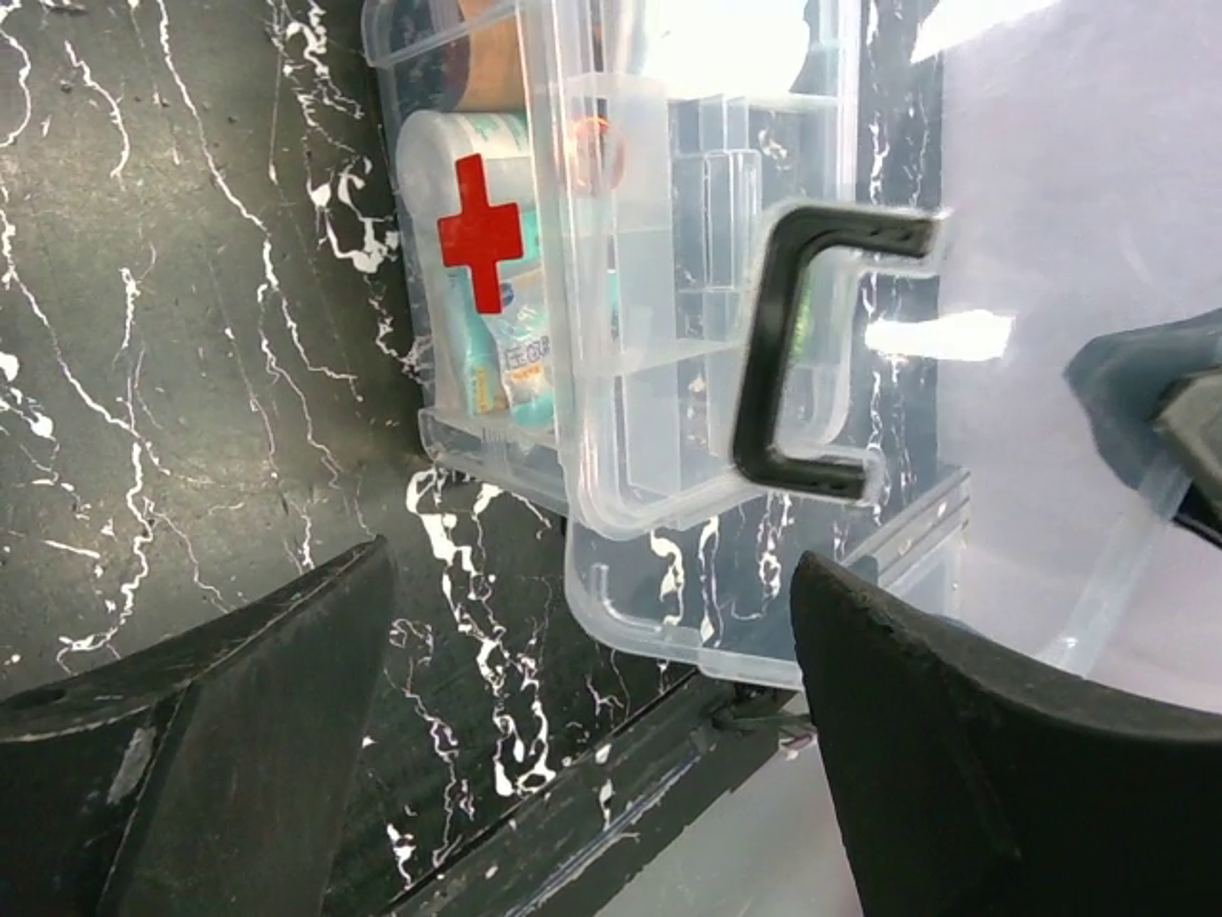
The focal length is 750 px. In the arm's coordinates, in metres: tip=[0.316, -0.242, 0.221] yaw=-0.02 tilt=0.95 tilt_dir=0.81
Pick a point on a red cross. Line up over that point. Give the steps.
Red cross: pixel (482, 237)
Where the gripper would land: (239, 426)
Gap right in the picture ~ 0.070 m
Gap up in the picture ~ 0.070 m
Picture right, in the arm's axes = (cos(yaw), sin(yaw)) = (cos(-0.02), sin(-0.02)) = (1.000, -0.020)
Picture up, in the arm's axes = (-sin(yaw), cos(yaw)) = (0.020, 1.000)
Move = gap right * picture right + gap up * picture up = 0.070 * (1.000, -0.020) + 0.070 * (0.020, 1.000) = (0.071, 0.069) m
Target = tip + move = (0.316, -0.242) + (0.071, 0.069) = (0.387, -0.173) m
Length of the move = sqrt(0.071**2 + 0.069**2) = 0.099 m
Already lined up (within 0.02 m)? 0.099 >= 0.02, so no
